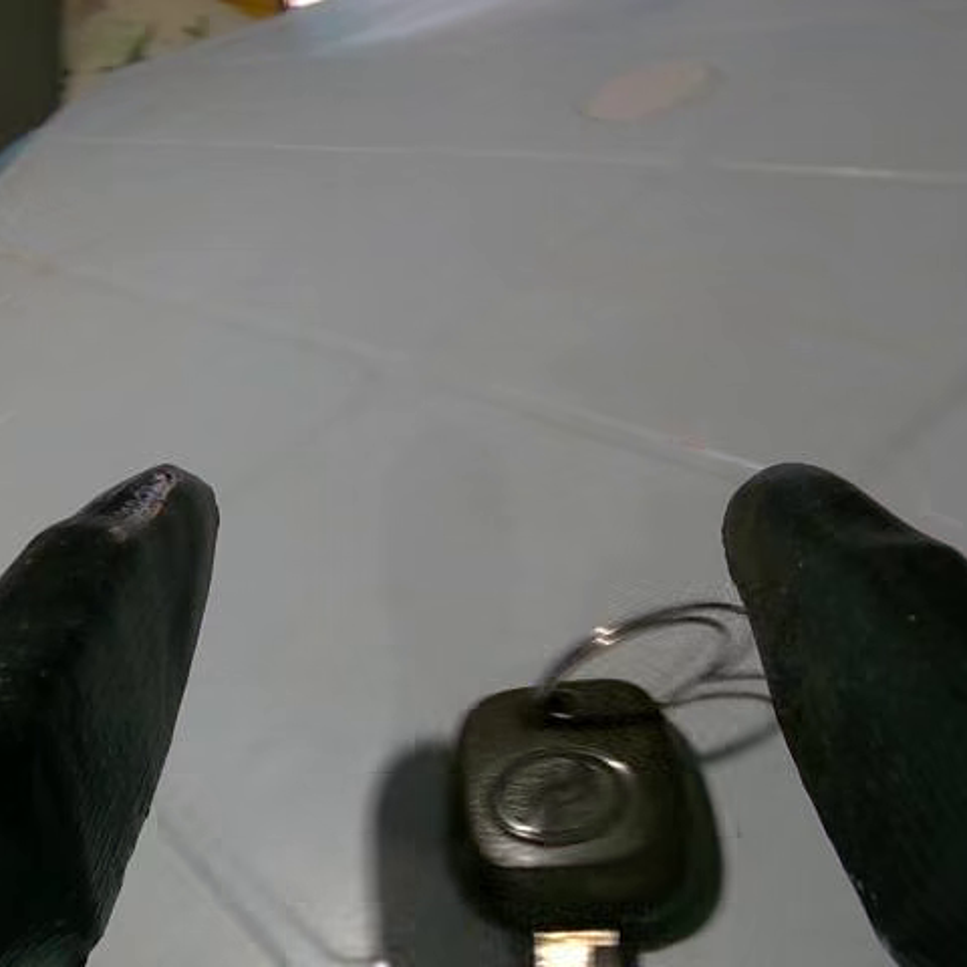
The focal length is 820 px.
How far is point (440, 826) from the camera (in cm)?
12.5
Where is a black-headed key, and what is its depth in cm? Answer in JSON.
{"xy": [587, 851], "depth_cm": 10.7}
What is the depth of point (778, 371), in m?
0.175
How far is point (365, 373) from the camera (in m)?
0.228
